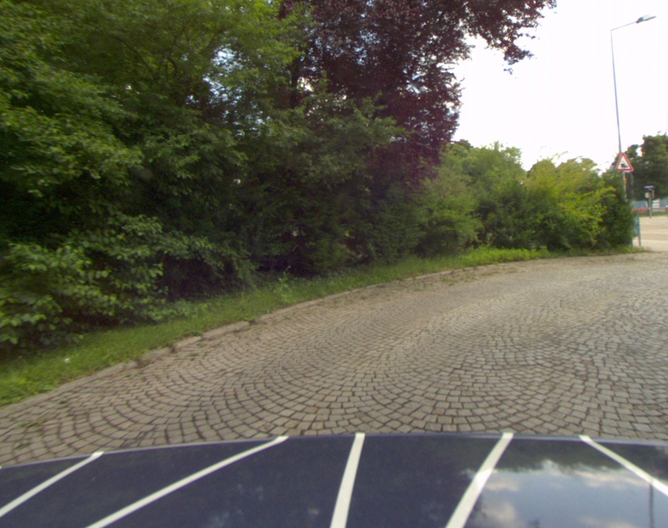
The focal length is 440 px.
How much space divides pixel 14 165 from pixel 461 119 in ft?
39.7

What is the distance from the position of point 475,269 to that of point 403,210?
2877mm

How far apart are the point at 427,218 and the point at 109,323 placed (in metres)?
9.69

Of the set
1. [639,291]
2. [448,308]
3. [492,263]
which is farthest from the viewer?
[492,263]

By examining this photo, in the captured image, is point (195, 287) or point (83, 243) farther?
point (195, 287)

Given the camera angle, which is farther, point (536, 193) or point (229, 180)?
point (536, 193)

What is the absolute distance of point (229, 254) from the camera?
8.92 metres

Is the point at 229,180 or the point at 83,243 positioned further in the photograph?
the point at 229,180

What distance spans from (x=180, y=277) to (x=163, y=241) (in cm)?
69

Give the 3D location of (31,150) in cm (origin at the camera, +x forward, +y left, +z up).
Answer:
(444, 298, 115)

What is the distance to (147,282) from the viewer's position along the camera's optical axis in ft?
20.6

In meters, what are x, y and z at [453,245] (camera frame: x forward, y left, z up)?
(13.53, -3.81, 0.62)

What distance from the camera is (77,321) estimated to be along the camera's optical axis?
17.5 ft

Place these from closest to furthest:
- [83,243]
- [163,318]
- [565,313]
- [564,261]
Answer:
[83,243] → [163,318] → [565,313] → [564,261]

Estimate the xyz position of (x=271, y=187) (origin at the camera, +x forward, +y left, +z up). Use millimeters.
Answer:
(10655, 1491, 1896)

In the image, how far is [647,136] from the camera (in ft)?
189

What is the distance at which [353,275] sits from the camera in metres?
11.2

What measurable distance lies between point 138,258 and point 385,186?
18.6ft

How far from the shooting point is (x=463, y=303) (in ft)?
29.4

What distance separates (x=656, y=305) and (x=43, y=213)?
10198 millimetres

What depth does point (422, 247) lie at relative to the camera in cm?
1316

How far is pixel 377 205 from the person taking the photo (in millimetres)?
11836

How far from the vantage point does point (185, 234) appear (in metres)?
7.25
